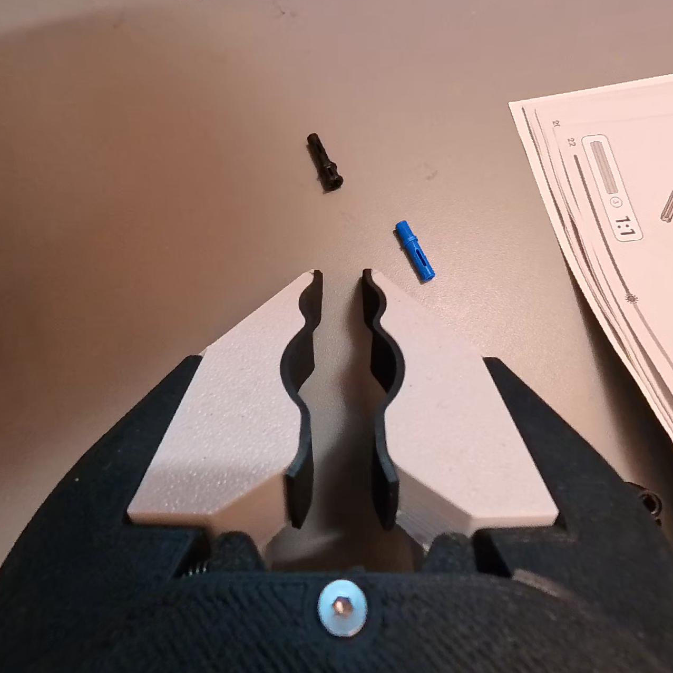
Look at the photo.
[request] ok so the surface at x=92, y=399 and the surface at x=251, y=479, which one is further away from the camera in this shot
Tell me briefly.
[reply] The surface at x=92, y=399 is the farther one.
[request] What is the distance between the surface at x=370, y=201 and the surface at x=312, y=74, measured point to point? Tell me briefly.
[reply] Roughly 6.5 centimeters.
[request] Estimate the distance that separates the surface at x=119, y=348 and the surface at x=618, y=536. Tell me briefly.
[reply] They're about 15.0 centimeters apart.
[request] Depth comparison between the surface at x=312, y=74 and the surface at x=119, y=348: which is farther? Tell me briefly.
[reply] The surface at x=312, y=74 sits farther back.
